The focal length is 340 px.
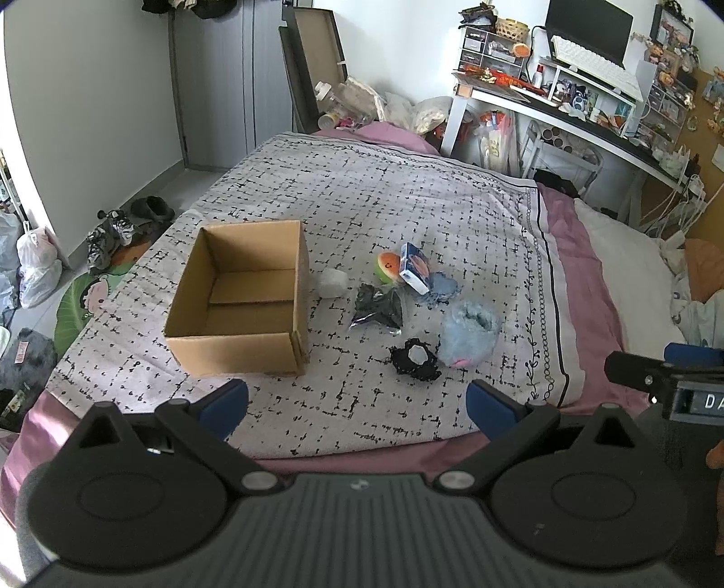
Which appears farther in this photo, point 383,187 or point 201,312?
point 383,187

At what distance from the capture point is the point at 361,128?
0.947 m

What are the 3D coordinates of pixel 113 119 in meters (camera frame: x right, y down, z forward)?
(-1.087, -0.808, 1.037)

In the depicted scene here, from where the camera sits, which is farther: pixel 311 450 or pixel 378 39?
pixel 378 39

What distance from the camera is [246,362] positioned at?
361mm

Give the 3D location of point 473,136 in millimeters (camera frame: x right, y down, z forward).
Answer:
(441, -630, 1128)

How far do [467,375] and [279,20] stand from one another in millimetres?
1488

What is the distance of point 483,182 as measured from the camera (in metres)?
0.773

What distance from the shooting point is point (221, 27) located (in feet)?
3.475

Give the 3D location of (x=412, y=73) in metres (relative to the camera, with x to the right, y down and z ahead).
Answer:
(0.212, -0.892, 1.092)

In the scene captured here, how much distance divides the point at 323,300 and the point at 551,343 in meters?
0.362

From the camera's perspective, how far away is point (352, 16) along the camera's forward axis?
3.162 ft

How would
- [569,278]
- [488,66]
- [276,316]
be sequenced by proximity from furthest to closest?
[488,66]
[569,278]
[276,316]

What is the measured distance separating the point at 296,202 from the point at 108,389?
48.9 cm

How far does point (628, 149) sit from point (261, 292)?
3.566ft

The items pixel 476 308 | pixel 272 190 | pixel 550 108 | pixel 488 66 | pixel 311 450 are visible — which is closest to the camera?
pixel 311 450

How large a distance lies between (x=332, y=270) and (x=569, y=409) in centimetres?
39.8

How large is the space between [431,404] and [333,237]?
33.5 centimetres

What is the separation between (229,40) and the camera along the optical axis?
1.108 metres

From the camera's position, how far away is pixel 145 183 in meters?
1.407

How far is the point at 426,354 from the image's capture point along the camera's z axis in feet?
1.365

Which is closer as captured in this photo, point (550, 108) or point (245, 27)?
point (550, 108)

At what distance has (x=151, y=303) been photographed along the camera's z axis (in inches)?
17.95
